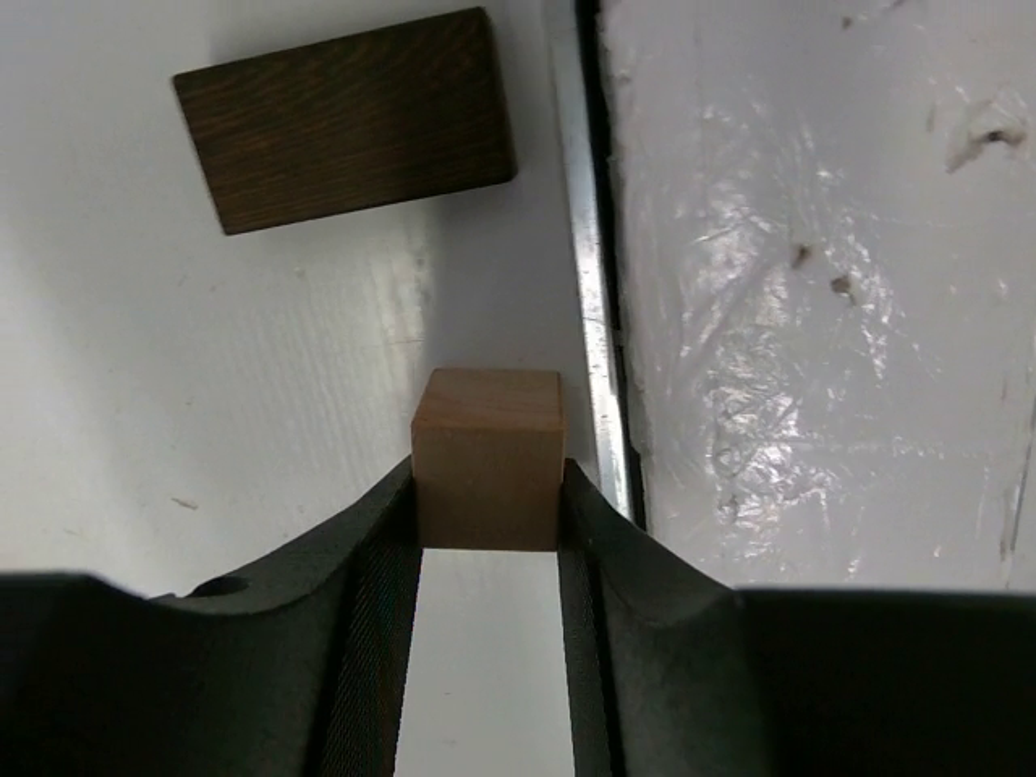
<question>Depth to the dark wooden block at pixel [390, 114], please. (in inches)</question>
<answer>4.5</answer>
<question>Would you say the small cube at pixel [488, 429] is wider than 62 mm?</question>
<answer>no</answer>
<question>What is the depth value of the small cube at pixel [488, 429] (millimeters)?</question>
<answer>122</answer>
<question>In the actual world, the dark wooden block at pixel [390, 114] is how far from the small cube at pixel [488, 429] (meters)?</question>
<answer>0.061</answer>
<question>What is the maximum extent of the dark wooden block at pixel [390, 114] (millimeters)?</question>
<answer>60</answer>
